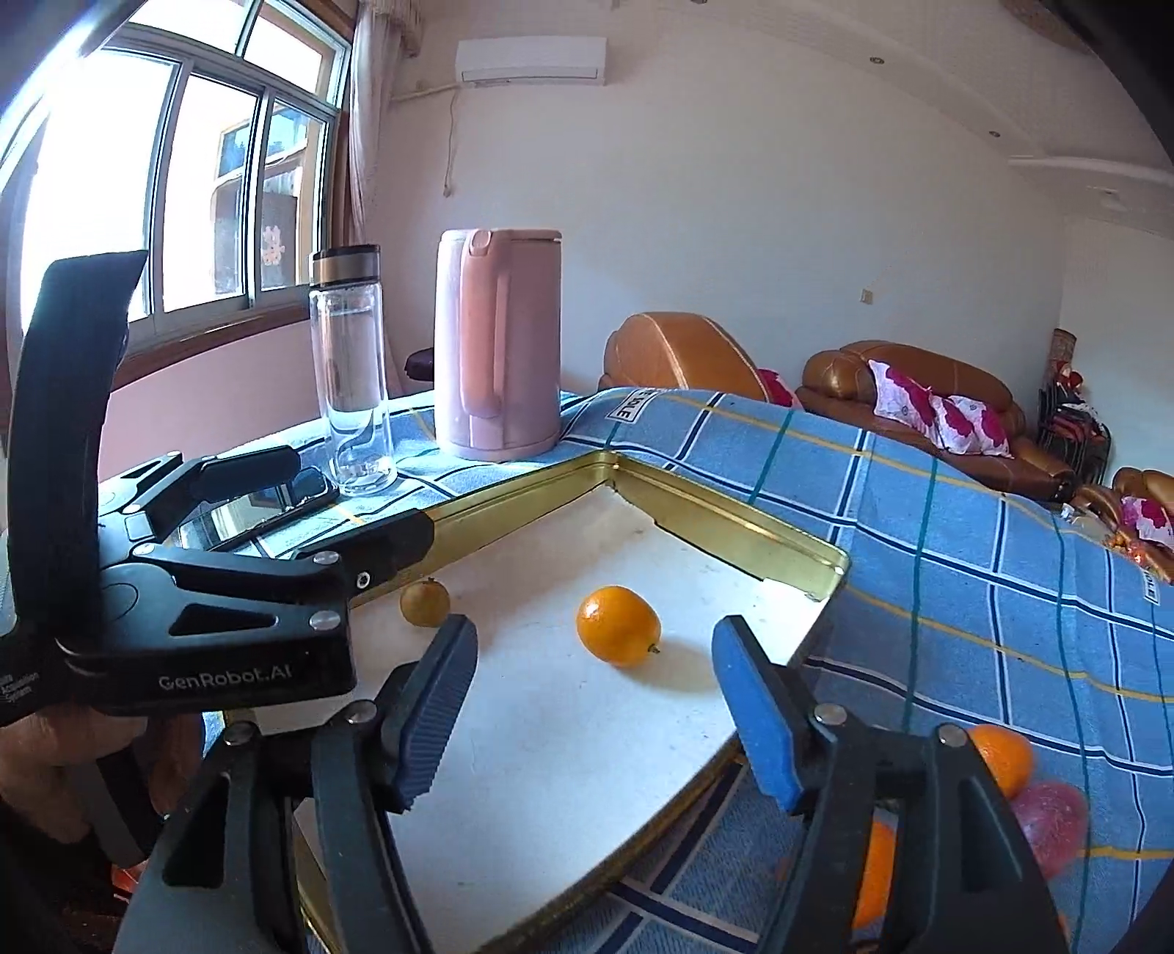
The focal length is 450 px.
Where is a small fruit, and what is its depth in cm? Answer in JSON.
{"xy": [424, 602], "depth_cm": 21.6}
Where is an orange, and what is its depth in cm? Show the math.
Position in the image: (617, 624)
Edges: (587, 596), (648, 658)
Size in pixels = √((648 − 587)² + (658 − 596)²) = 87 px
Real size ≈ 4.0 cm
Distance = focal length × real size ÷ size in pixels = 450 × 4.0 ÷ 87 = 20.7 cm
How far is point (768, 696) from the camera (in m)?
0.08
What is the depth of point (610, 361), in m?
1.96
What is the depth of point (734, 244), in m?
2.13
